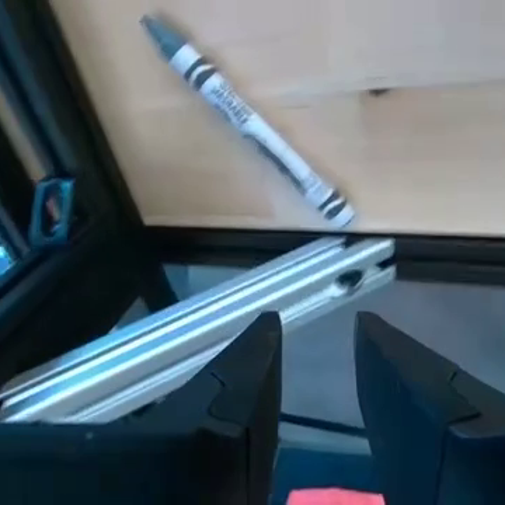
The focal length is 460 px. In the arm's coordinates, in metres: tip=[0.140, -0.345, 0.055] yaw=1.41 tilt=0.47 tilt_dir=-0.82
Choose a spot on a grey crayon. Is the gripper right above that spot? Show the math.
Grey crayon: pixel (243, 119)
Going straight down, the gripper lands at: (368, 189)
Error right in the image ≈ -0.045 m
Error up in the image ≈ 0.020 m
Image right, in the arm's axes = (cos(yaw), sin(yaw)) = (cos(1.41), sin(1.41)) = (0.160, 0.987)
Image up, in the arm's axes = (-sin(yaw), cos(yaw)) = (-0.987, 0.160)
Move = error right × image right + error up × image up = -0.045 × (0.160, 0.987) + 0.020 × (-0.987, 0.160) = (-0.027, -0.041) m
New position = tip + move = (0.140, -0.345) + (-0.027, -0.041) = (0.113, -0.386) m
Distance to move = √((-0.027)² + (-0.041)²) = 0.049 m
Lined up (within 0.02 m)? 0.049 ≥ 0.02, so no
